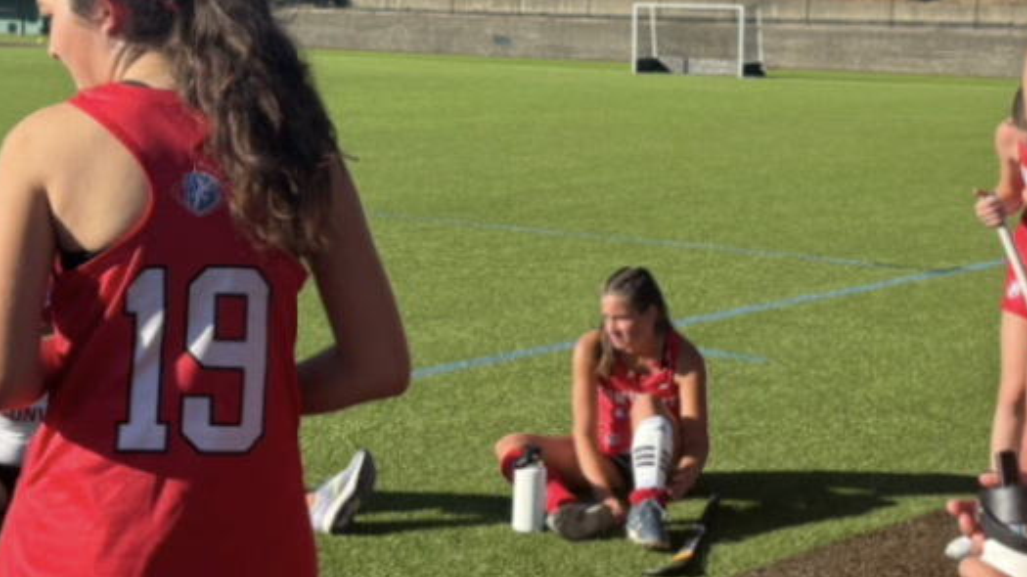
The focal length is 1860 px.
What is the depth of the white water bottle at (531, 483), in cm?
684.4
